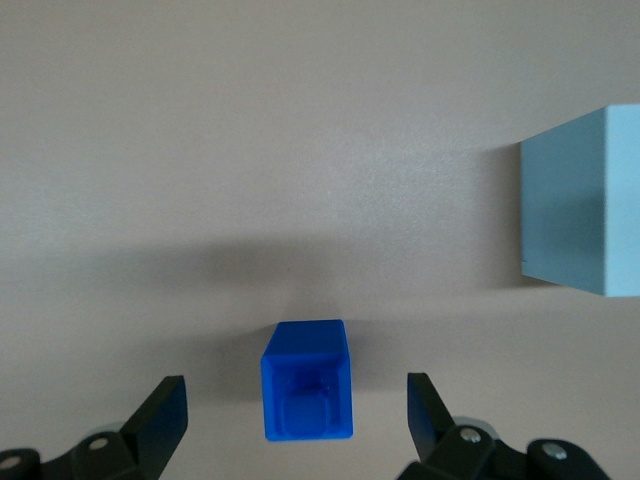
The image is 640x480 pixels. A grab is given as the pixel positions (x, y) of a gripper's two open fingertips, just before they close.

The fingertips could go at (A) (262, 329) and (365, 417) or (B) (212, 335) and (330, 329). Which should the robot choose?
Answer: A

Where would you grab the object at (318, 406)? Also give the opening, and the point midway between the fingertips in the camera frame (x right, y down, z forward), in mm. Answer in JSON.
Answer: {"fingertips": [[249, 381], [367, 378]], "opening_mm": 68, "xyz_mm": [-9, 80, 221]}

